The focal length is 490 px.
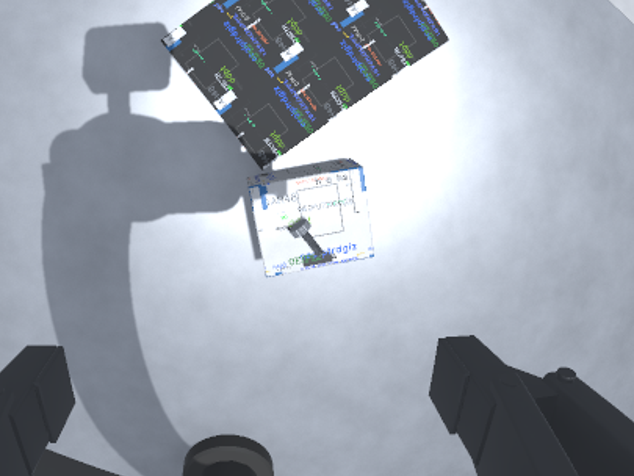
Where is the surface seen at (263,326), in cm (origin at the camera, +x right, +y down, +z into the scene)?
(-4.4, 7.4, 40.3)

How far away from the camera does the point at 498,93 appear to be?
1.229ft

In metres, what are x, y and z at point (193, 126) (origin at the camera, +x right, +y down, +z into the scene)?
(-0.089, -0.083, 0.345)

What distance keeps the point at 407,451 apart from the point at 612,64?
16.92 inches

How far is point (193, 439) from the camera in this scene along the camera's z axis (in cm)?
42.8

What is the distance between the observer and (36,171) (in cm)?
33.3

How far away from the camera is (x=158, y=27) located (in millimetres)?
319

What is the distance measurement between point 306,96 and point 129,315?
0.738 ft

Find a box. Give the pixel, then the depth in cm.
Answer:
[318, 204], 33.7 cm

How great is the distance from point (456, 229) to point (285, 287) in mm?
151

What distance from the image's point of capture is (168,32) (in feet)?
1.054

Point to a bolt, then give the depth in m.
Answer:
(302, 232), 0.327 m

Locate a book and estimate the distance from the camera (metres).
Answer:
[306, 38], 0.329 metres

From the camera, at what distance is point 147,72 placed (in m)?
0.328

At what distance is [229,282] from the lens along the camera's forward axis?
1.266 feet

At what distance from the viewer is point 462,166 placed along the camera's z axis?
388 mm
